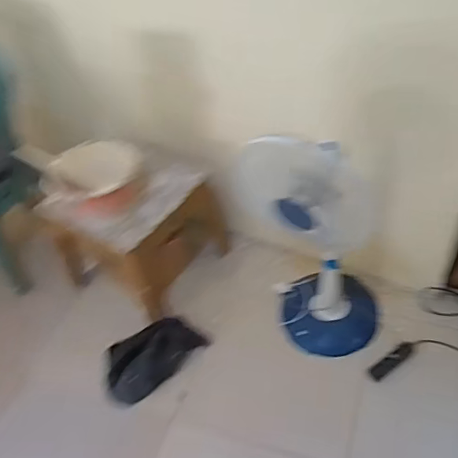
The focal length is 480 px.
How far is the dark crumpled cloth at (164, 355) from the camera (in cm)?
180.0
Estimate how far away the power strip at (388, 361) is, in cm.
176.4
